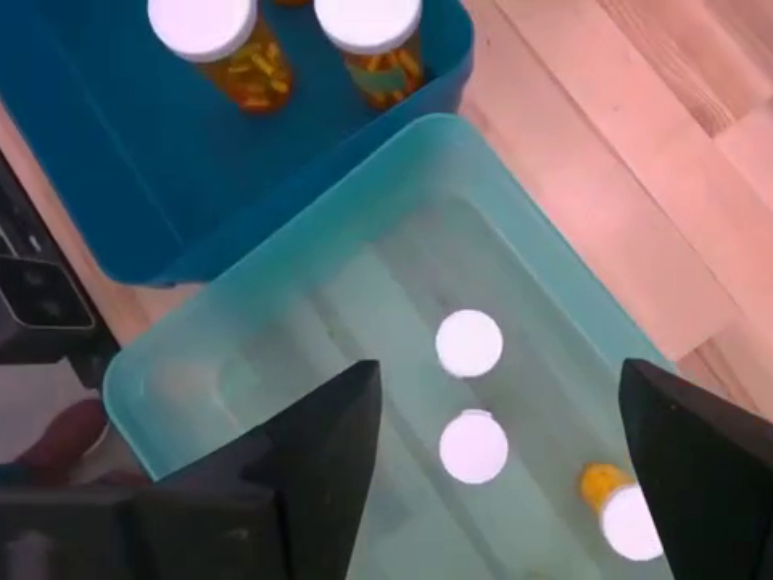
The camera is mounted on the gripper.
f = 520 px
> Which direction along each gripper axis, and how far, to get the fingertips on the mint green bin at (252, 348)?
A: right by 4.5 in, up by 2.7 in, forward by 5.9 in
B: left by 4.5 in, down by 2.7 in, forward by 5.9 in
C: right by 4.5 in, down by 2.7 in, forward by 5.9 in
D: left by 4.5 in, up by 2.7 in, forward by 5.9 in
B
